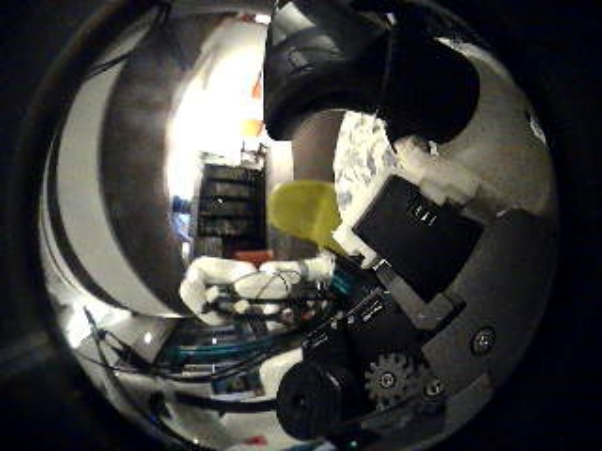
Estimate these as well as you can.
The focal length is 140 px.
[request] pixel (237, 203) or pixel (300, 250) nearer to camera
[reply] Of pixel (237, 203) and pixel (300, 250), the camera is closer to pixel (300, 250).
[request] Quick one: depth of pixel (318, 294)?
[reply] Pixel (318, 294) lies at roughly 72 centimeters from the camera.
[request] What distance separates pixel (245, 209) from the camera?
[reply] In camera coordinates, pixel (245, 209) has a depth of 362 centimeters.
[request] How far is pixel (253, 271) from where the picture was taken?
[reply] In this image, the depth of pixel (253, 271) is roughly 48 centimeters.
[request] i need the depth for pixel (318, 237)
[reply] Pixel (318, 237) has a depth from the camera of 118 centimeters.
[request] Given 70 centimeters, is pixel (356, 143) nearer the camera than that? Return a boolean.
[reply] true
